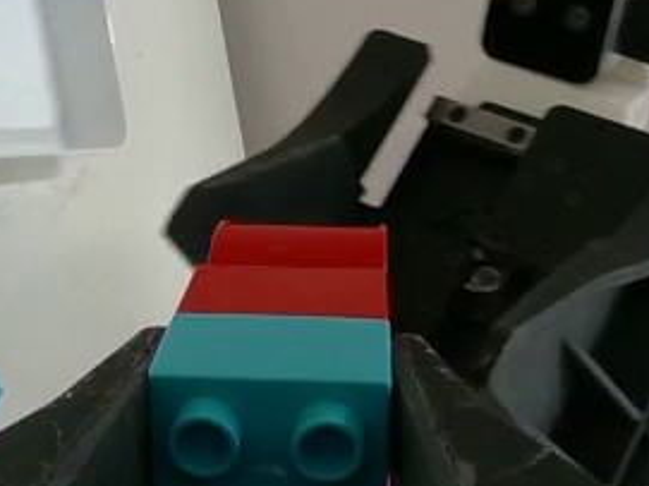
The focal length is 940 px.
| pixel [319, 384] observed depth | 12 centimetres |
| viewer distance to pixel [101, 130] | 50 centimetres |
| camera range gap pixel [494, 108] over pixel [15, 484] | 21 centimetres |
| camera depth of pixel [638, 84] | 29 centimetres |
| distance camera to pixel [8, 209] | 44 centimetres |
